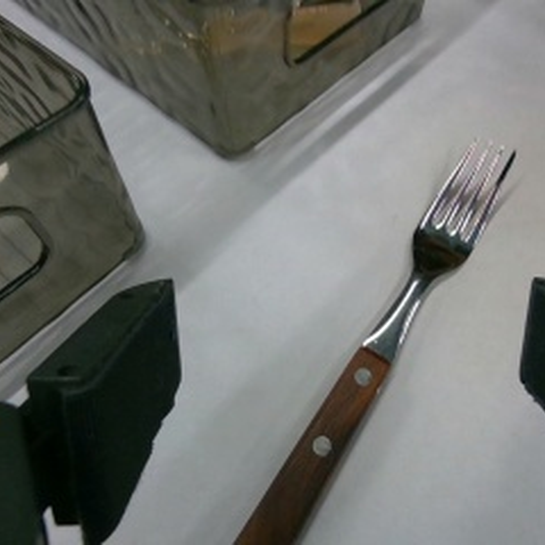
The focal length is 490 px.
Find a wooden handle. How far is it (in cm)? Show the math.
Position in the image: (291, 512)
Edges: (299, 444), (335, 467)
Span in the image = √((335 − 299)² + (467 − 444)²) = 43 px
True span ≈ 1.4 cm
Depth = focal length × true span / span in the image = 490 × 1.4 / 43 = 16.0 cm
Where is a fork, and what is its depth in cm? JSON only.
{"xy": [453, 225], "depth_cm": 20.8}
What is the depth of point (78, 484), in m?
0.066
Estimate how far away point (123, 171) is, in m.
0.216
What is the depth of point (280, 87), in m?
0.208
